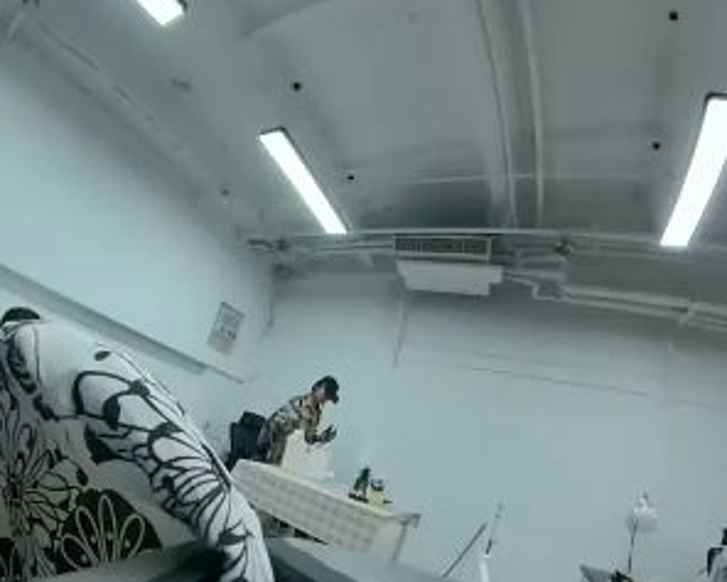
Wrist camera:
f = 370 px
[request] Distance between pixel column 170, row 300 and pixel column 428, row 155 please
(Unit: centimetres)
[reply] ~277.0 centimetres
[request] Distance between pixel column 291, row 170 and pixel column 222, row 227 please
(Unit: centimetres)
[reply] ~161.3 centimetres
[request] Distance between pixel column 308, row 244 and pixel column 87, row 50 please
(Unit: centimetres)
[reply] ~295.7 centimetres
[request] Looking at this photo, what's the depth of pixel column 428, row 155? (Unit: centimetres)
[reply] ~327.7 centimetres
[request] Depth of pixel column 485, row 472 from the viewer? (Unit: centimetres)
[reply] ~325.5 centimetres
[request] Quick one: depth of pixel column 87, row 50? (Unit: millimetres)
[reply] ~2079 millimetres
